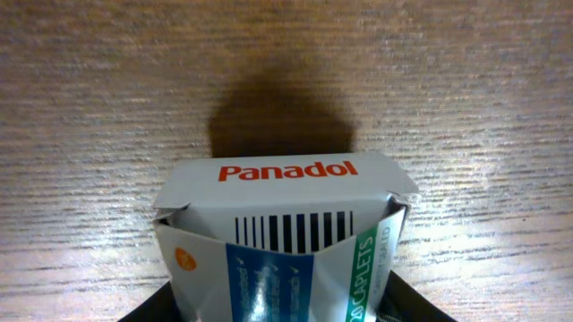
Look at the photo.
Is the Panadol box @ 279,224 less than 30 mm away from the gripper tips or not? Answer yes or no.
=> no
